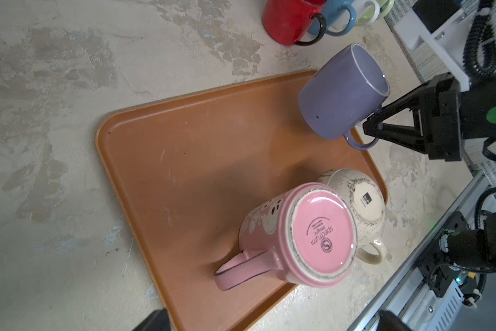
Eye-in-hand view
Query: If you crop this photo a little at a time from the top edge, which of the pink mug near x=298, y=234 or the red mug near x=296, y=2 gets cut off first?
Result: The red mug
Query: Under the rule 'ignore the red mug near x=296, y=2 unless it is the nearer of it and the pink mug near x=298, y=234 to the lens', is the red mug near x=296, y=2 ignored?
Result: Yes
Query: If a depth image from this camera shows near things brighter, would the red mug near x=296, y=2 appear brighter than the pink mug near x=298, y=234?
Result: No
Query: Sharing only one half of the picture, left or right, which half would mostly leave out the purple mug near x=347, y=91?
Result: Left
